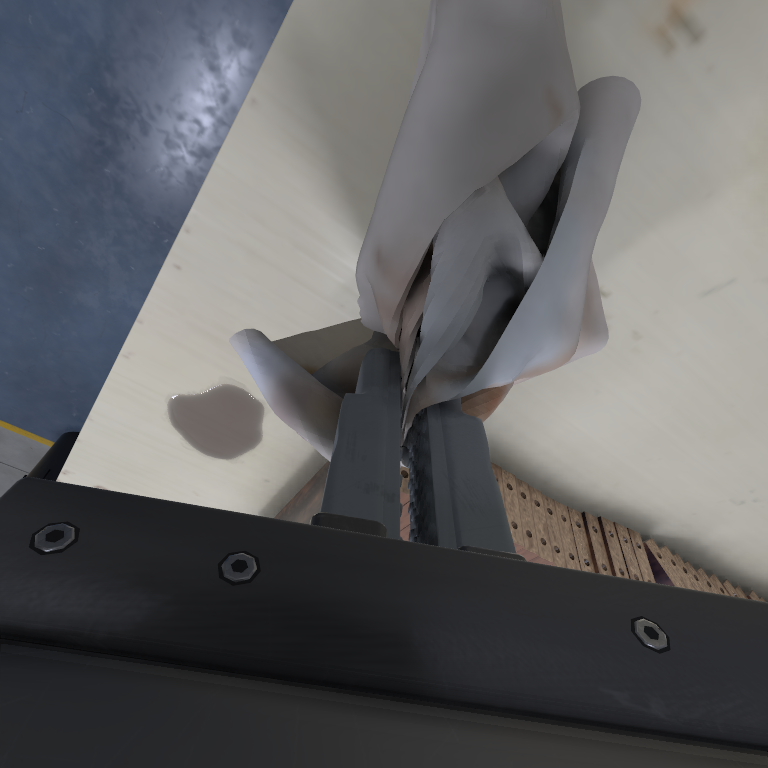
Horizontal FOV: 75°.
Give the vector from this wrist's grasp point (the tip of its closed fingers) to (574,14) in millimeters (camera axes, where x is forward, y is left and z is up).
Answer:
(32, -65, 137)

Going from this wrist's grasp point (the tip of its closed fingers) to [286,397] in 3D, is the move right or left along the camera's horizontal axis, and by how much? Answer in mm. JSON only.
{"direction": "left", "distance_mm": 35}

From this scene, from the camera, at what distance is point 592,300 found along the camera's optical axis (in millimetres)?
186

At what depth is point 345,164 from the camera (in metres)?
0.229

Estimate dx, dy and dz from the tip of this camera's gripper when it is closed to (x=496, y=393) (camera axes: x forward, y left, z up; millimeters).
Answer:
(12, -31, -4)

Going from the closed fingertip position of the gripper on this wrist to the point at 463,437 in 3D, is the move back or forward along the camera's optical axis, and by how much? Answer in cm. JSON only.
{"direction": "back", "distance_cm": 4.0}

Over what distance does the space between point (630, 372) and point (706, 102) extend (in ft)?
0.489

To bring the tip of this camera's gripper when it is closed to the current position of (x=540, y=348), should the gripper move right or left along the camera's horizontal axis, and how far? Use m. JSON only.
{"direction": "right", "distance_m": 0.033}

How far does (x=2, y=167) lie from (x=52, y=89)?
0.832 feet

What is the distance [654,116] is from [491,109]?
5.88 inches

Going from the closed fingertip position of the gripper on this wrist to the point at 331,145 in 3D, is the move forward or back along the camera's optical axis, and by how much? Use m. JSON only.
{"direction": "forward", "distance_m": 0.071}

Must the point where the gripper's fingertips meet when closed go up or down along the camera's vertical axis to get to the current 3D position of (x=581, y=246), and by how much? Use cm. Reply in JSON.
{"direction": "up", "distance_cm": 3.4}

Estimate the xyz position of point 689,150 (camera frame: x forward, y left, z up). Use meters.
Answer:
(0.214, -0.132, 0.101)

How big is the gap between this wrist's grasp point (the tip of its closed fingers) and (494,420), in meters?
0.203

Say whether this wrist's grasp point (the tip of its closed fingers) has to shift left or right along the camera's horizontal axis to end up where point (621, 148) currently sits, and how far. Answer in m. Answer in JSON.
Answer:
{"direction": "right", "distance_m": 0.058}

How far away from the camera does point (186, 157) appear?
3.543 ft

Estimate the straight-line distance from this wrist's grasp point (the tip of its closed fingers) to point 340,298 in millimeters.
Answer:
141

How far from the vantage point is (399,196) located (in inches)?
4.35

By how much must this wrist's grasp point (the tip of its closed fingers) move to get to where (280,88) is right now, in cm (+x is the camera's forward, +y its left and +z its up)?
(5.7, 5.0, 12.4)

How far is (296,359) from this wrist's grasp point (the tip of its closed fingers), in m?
0.055
